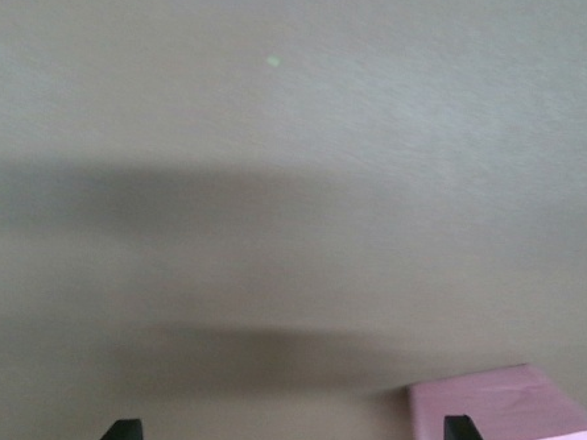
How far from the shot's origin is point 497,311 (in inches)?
9.08

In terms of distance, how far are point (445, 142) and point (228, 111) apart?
0.095m

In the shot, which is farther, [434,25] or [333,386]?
[333,386]

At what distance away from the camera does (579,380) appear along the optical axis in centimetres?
23.4

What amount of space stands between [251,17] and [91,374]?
17.6cm

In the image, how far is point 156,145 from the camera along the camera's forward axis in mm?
226

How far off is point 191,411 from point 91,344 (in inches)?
2.20

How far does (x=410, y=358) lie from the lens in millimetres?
235

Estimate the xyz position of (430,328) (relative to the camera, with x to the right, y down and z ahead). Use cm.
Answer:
(6.4, 5.1, 23.3)

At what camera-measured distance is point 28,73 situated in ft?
0.736

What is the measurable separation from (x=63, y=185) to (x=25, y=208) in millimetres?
20

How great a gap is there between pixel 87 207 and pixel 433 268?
156 mm

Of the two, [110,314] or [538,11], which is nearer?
[538,11]

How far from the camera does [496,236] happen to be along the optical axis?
0.742 feet

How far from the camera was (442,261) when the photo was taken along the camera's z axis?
0.749 ft

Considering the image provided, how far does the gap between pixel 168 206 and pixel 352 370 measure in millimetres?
113

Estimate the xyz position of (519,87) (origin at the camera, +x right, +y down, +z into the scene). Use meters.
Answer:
(0.098, -0.058, 0.217)

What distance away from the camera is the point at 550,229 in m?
0.225

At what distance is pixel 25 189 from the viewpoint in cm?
23.1

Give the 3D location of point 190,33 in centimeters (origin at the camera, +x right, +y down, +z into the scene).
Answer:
(-4.3, -7.8, 22.0)
